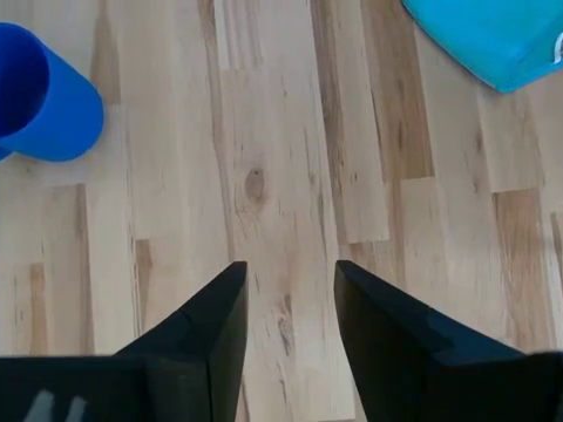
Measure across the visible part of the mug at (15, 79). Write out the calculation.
Actual span ≈ 8.9 cm
Edge pixels: (15, 25), (15, 151)
Apparent span = 151 - 25 = 126 px
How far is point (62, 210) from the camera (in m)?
0.347
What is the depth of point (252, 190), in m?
0.336
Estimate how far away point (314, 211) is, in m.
0.331
